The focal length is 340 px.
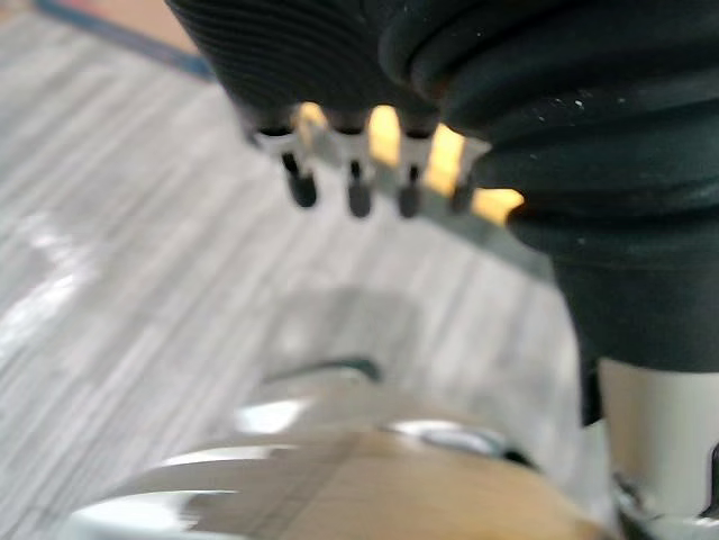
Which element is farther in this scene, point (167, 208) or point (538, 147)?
point (167, 208)

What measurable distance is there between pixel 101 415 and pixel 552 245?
24.07 inches

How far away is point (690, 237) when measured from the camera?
6.0 cm

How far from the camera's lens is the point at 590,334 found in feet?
0.29

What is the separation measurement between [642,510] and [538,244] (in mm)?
92

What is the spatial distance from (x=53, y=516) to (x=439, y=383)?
0.56 meters

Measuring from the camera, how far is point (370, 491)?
0.457 feet

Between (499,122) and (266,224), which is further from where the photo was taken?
(266,224)

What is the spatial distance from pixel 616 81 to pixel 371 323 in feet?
1.74

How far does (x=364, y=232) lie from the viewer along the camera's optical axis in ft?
2.02

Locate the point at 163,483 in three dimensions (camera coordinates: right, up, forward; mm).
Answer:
(-100, -98, 165)

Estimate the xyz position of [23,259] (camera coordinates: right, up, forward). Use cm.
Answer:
(-53.9, 3.3, 52.1)

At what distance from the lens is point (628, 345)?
3.20 inches

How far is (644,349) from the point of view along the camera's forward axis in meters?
0.08

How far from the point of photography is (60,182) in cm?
56.2

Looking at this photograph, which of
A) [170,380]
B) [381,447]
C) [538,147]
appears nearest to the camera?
[538,147]

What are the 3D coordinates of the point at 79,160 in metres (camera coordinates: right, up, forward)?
(-0.498, 0.205, 0.578)

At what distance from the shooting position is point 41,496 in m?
0.43

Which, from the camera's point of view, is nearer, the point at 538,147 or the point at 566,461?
the point at 538,147

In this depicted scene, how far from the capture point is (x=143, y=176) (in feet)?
1.92

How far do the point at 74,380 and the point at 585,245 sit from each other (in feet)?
2.10

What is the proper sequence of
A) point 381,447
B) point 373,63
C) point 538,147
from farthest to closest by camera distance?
1. point 381,447
2. point 373,63
3. point 538,147

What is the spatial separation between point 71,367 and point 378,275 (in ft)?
1.57
